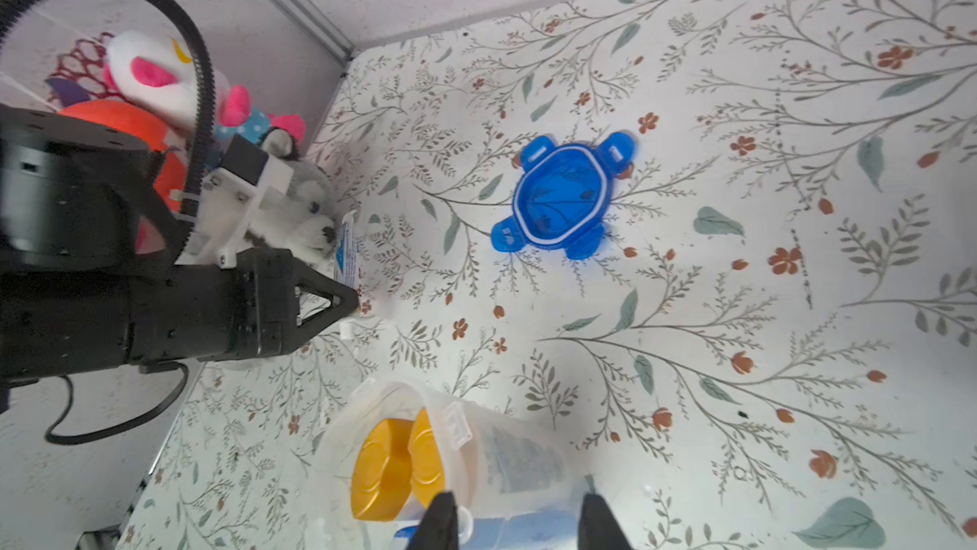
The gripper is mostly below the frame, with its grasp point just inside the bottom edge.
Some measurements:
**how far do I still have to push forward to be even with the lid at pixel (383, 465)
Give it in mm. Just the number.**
80

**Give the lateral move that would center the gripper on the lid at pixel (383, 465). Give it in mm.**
left 62

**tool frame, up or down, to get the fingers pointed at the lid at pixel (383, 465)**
down

